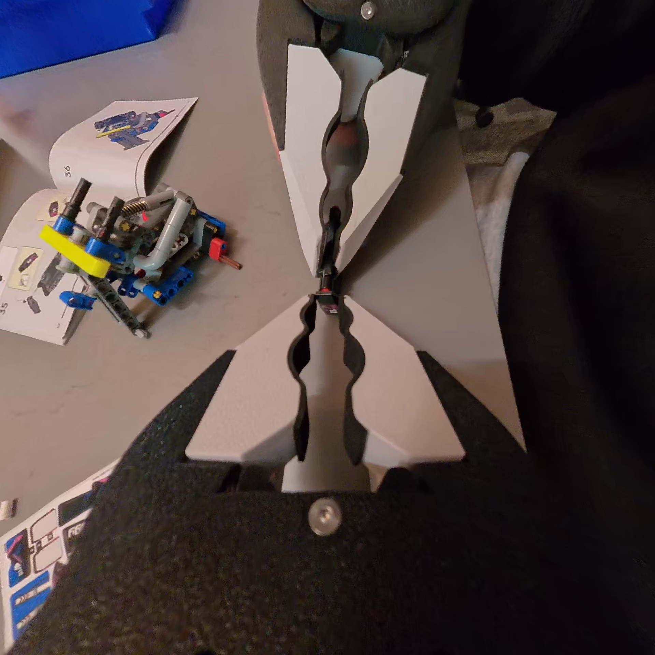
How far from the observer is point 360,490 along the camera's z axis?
0.136 metres

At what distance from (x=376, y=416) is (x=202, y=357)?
0.139 metres

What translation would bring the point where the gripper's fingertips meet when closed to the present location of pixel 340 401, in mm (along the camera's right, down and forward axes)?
(7, 55, 0)

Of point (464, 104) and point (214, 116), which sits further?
point (464, 104)

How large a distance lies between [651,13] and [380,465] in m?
0.288

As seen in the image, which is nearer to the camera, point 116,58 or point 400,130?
point 400,130

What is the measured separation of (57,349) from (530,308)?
0.316 metres

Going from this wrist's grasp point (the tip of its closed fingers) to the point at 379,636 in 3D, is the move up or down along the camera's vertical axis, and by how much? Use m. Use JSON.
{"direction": "down", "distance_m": 0.057}

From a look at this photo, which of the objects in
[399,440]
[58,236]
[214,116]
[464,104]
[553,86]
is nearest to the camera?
[399,440]

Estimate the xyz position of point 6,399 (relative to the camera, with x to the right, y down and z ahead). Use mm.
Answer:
(-223, 50, 191)

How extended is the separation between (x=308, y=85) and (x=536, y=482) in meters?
0.166

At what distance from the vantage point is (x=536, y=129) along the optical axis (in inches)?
41.72

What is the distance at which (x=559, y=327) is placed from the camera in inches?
5.74

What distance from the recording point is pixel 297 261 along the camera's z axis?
0.624ft

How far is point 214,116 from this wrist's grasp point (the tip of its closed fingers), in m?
0.244

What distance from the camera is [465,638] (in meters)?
0.038

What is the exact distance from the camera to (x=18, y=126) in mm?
322

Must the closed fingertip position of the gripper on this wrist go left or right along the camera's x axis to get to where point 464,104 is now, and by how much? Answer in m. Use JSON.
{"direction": "right", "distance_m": 0.572}

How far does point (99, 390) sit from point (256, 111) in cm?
26.7

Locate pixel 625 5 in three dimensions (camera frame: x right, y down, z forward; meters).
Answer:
(0.171, -0.185, 0.158)

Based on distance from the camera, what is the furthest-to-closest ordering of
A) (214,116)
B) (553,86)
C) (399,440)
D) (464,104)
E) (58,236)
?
(464,104)
(214,116)
(553,86)
(58,236)
(399,440)

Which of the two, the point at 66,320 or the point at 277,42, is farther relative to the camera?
the point at 66,320

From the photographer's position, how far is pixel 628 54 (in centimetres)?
17.1

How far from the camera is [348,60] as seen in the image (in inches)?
5.39

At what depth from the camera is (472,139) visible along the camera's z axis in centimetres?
111.4

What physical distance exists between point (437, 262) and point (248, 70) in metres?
0.290

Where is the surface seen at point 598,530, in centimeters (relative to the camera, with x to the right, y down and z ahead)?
(12.0, 9.0, 12.1)
